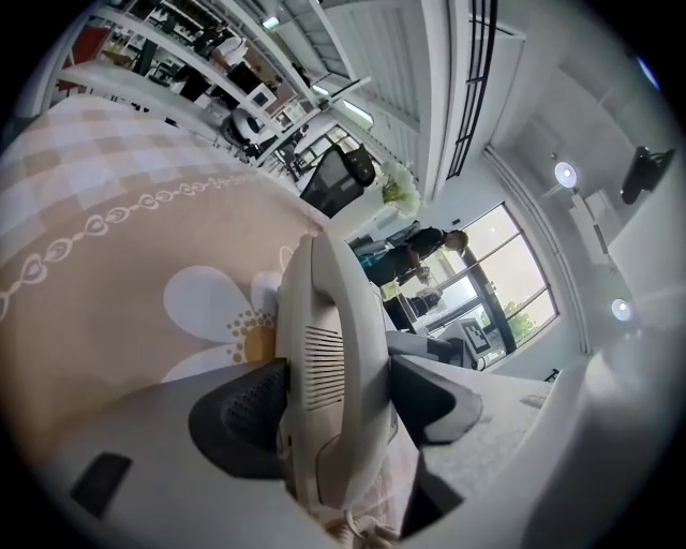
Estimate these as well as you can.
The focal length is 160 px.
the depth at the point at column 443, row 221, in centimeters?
~332.8 centimeters.
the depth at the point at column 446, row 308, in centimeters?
~349.1 centimeters.
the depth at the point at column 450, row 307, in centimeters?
~345.4 centimeters.
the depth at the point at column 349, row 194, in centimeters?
~111.5 centimeters.
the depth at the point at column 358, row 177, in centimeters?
~103.5 centimeters.
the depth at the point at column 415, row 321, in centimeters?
~143.3 centimeters.
